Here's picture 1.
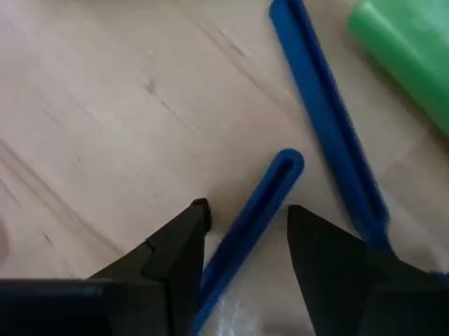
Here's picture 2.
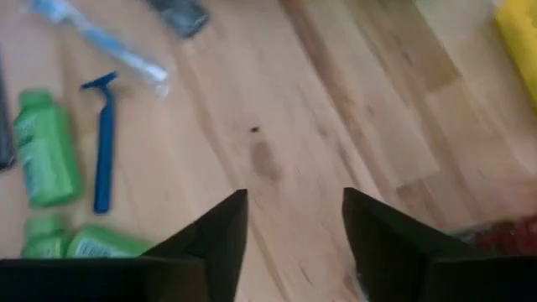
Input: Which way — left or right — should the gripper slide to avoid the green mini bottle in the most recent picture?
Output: Right
